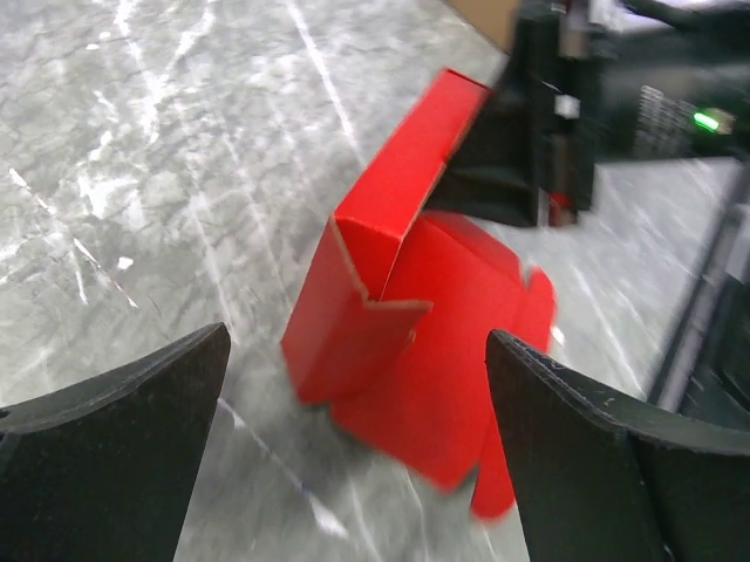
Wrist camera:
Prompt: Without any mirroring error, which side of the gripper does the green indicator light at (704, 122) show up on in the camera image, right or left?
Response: right

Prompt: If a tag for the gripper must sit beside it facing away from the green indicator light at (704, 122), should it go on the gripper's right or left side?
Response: left

